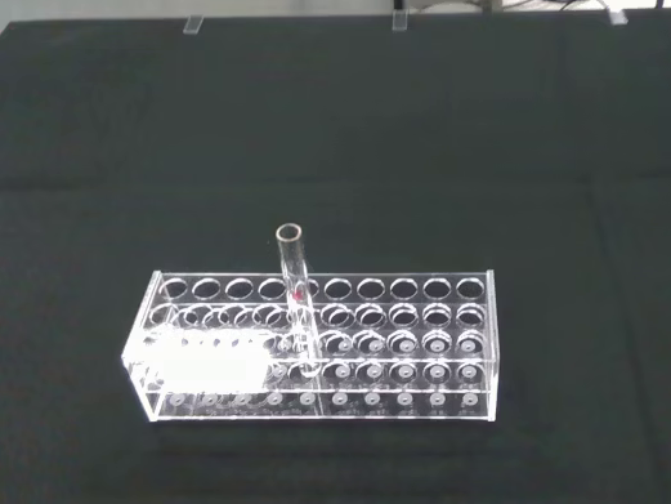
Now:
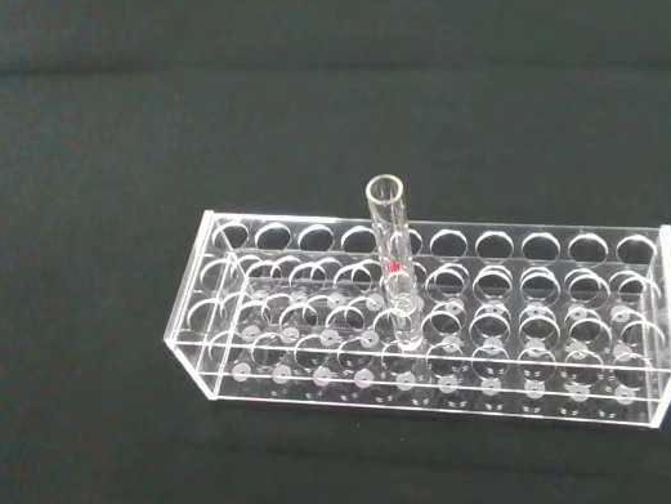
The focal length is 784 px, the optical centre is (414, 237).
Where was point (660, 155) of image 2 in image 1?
[499, 237]
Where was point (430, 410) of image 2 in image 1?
[327, 417]
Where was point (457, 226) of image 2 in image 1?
[344, 276]
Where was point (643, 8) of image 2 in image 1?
[488, 138]
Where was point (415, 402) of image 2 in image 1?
[315, 411]
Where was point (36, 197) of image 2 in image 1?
[7, 281]
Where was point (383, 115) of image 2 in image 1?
[292, 214]
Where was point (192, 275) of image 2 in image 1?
[143, 315]
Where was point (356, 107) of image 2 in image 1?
[270, 209]
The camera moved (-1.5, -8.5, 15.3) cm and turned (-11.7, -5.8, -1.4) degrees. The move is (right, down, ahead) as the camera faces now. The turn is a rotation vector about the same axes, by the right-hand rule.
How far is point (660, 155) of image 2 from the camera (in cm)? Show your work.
Match in image 1: (499, 237)
Lens distortion: small
Corrected for the turn = (499, 237) rotated by (11.7, 5.8, 1.4) degrees = (585, 76)
Shift in y = 76 - 155 = -79 px
Pixels from centre = 76 - 237 = -161 px
Depth = (focal length * move down - pixels from centre * move ahead) / shift = (784 * (-8.5) - (-161) * 15.3) / (-79) = (-6664 - (-2463.3)) / (-79) = -4200.7 / (-79) = 53.2 cm
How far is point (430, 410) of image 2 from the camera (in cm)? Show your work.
Match in image 1: (327, 417)
Lens distortion: small
Corrected for the turn = (327, 417) rotated by (11.7, 5.8, 1.4) degrees = (406, 252)
Shift in y = 252 - 410 = -158 px
Pixels from centre = 252 - 237 = 15 px
Depth = (focal length * move down - pixels from centre * move ahead) / shift = (784 * (-8.5) - 15 * 15.3) / (-158) = (-6664 - 229.5) / (-158) = -6893.5 / (-158) = 43.6 cm
